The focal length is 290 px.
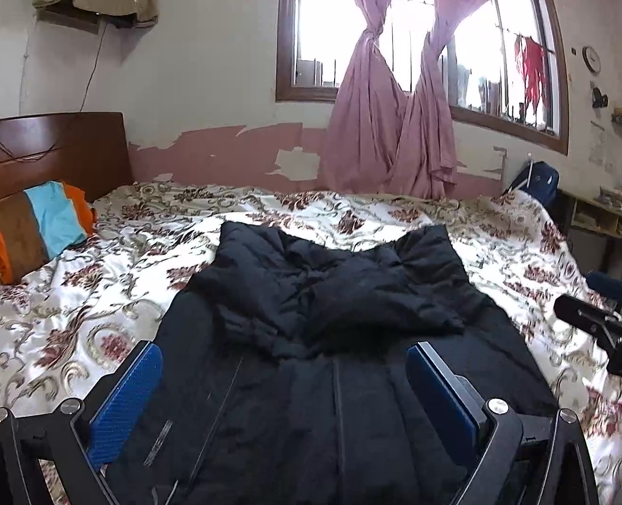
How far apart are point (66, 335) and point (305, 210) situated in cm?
88.1

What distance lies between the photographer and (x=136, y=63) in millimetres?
1206

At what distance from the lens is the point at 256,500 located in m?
0.171

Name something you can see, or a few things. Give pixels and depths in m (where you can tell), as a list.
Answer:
- bed (50, 334): 0.372 m
- wooden headboard (2, 157)

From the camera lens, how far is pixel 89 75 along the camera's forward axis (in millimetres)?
967

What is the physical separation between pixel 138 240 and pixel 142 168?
864 millimetres

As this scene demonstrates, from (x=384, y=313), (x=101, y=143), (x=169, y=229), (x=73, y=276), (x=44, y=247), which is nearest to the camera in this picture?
(x=384, y=313)

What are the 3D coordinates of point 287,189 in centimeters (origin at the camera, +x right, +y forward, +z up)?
(-11.8, 146.1, 31.9)

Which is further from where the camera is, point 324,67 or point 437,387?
point 324,67

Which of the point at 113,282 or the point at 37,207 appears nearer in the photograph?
the point at 113,282

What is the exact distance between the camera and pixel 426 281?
495 mm

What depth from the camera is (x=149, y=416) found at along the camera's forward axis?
0.725 feet

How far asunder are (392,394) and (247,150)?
137.6 cm

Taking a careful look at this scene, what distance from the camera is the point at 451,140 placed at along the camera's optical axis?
4.141 feet

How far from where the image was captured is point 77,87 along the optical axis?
912 mm

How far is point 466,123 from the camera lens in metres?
1.274

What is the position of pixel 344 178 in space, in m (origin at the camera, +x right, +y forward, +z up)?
(0.167, 1.386, 0.354)

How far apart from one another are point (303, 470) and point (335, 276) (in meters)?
0.293
